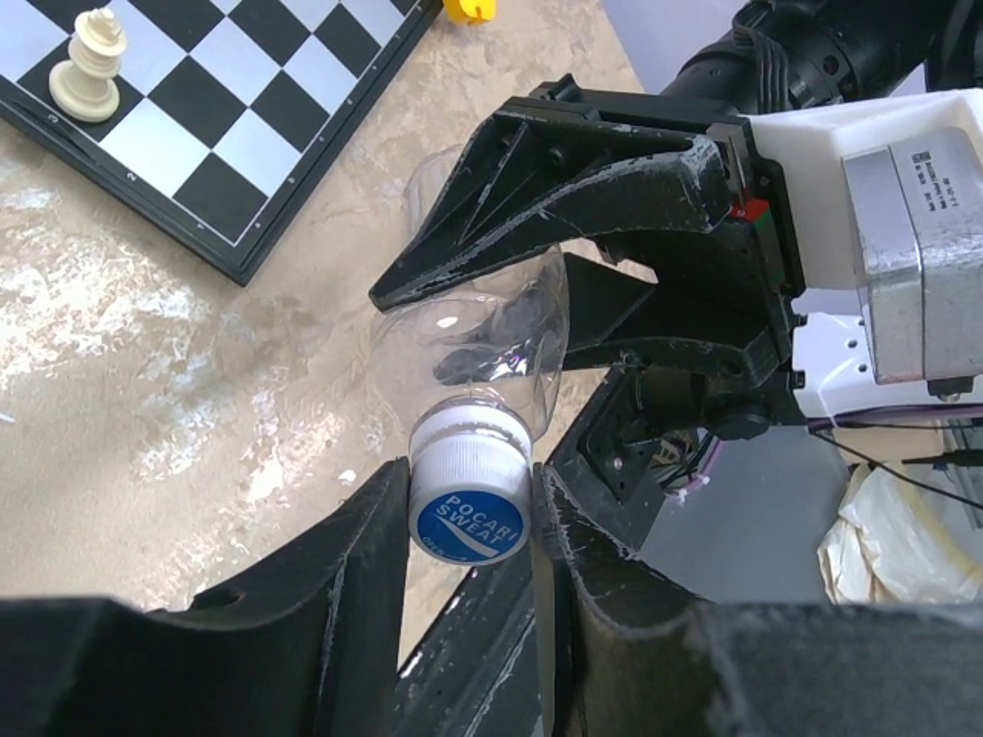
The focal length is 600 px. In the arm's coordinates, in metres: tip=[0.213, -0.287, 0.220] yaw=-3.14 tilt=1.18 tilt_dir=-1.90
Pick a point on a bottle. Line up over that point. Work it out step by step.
Bottle: pixel (466, 361)
Going straight down, the gripper lands at: (468, 472)
Gap right in the picture: about 0.004 m
Gap up in the picture: about 0.030 m
Picture right, in the arm's axes = (cos(yaw), sin(yaw)) = (cos(-3.14), sin(-3.14)) = (-1.000, -0.002)
Picture up, in the arm's axes = (-sin(yaw), cos(yaw)) = (0.002, -1.000)
Move = gap right * picture right + gap up * picture up = 0.004 * (-1.000, -0.002) + 0.030 * (0.002, -1.000) = (-0.004, -0.030) m
Target = tip + move = (0.213, -0.287) + (-0.004, -0.030) = (0.209, -0.317) m
Distance to move = sqrt((-0.004)^2 + (-0.030)^2) = 0.030 m
Lined up before the move (within 0.02 m)? 0.030 >= 0.02, so no
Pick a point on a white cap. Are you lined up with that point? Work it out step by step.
White cap: pixel (472, 476)
Going straight down, the gripper lands at: (468, 472)
Gap right in the picture: about -0.009 m
Gap up in the picture: about -0.002 m
Picture right, in the arm's axes = (cos(yaw), sin(yaw)) = (cos(-3.14), sin(-3.14)) = (-1.000, -0.002)
Picture up, in the arm's axes = (-sin(yaw), cos(yaw)) = (0.002, -1.000)
Move = gap right * picture right + gap up * picture up = -0.009 * (-1.000, -0.002) + (-0.002) * (0.002, -1.000) = (0.009, 0.002) m
Target = tip + move = (0.213, -0.287) + (0.009, 0.002) = (0.222, -0.285) m
Distance to move = sqrt(0.009^2 + 0.002^2) = 0.009 m
Lined up (within 0.02 m)? 0.009 < 0.02, so yes
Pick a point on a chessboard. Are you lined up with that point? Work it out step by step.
Chessboard: pixel (243, 92)
Going straight down, the gripper lands at: (468, 472)
Gap right in the picture: about -0.019 m
Gap up in the picture: about 0.209 m
Picture right, in the arm's axes = (cos(yaw), sin(yaw)) = (cos(-3.14), sin(-3.14)) = (-1.000, -0.002)
Picture up, in the arm's axes = (-sin(yaw), cos(yaw)) = (0.002, -1.000)
Move = gap right * picture right + gap up * picture up = -0.019 * (-1.000, -0.002) + 0.209 * (0.002, -1.000) = (0.019, -0.209) m
Target = tip + move = (0.213, -0.287) + (0.019, -0.209) = (0.232, -0.496) m
Distance to move = sqrt(0.019^2 + (-0.209)^2) = 0.210 m
Lined up (within 0.02 m)? 0.210 >= 0.02, so no
